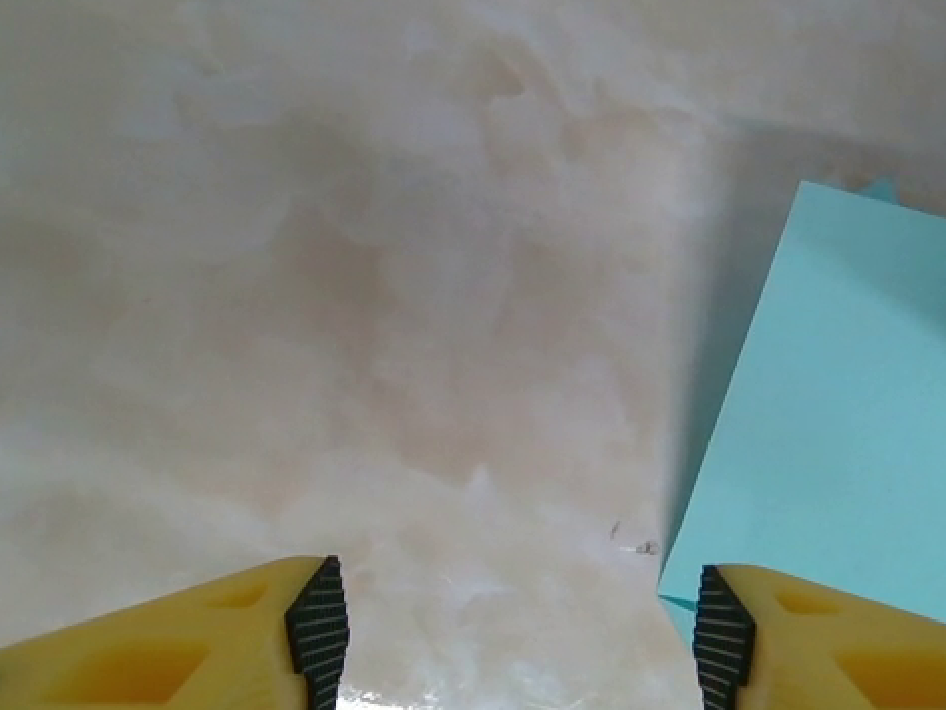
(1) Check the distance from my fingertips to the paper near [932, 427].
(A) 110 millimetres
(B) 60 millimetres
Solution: (A)
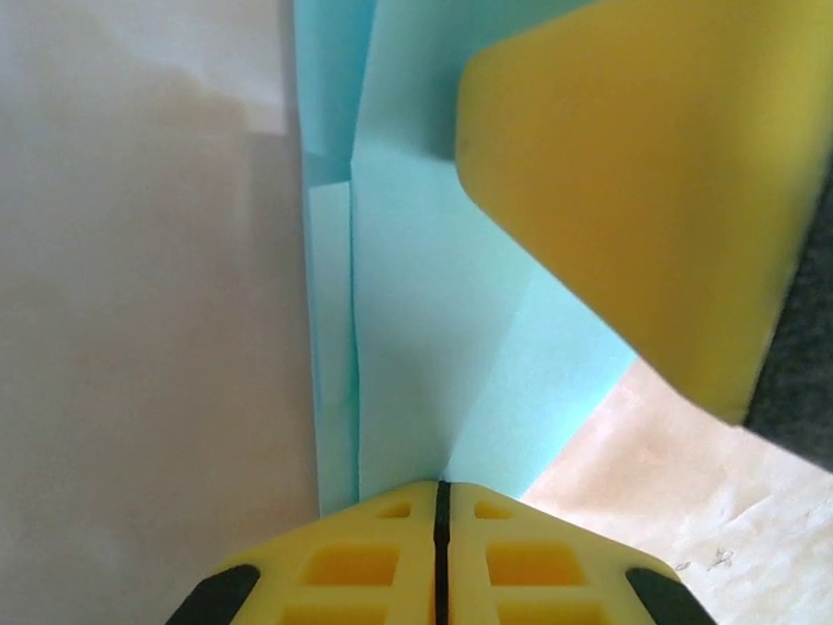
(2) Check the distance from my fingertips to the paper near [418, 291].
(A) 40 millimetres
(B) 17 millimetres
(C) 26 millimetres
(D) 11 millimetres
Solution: (A)
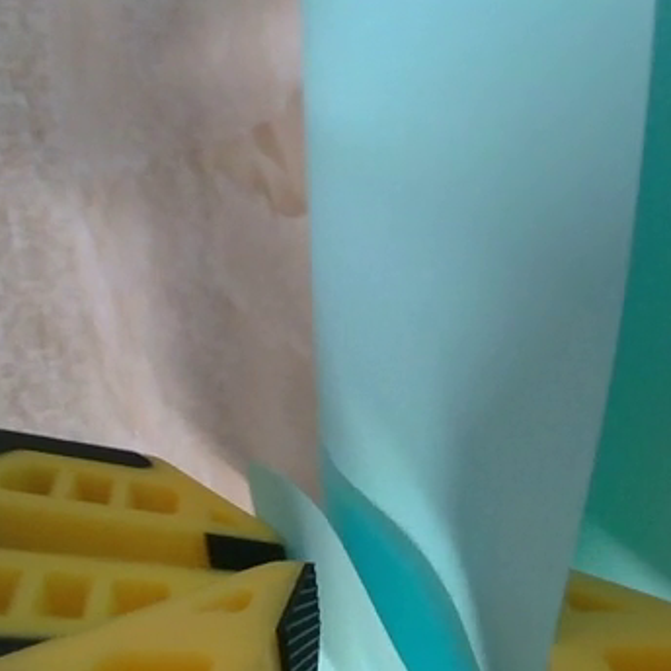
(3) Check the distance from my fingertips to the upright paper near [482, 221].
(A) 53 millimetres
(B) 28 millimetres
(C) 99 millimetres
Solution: (A)
